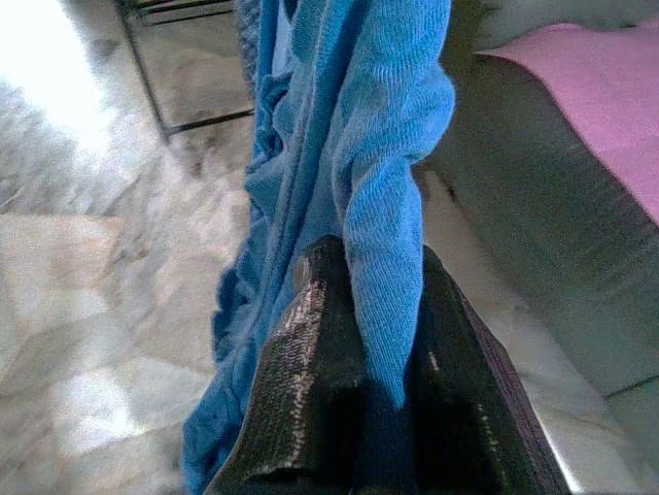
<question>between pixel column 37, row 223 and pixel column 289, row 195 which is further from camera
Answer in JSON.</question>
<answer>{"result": "pixel column 37, row 223"}</answer>
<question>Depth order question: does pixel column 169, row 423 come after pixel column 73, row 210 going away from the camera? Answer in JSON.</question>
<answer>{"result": false}</answer>
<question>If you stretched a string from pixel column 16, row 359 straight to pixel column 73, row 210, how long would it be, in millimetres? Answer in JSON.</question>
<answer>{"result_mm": 369}</answer>
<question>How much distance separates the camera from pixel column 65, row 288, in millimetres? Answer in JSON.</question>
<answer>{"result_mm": 894}</answer>
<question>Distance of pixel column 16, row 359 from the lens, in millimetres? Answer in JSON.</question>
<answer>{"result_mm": 812}</answer>
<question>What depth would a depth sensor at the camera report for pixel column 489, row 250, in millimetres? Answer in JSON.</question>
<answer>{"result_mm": 913}</answer>
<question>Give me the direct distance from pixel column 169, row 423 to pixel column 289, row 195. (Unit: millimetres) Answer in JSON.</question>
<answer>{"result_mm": 767}</answer>
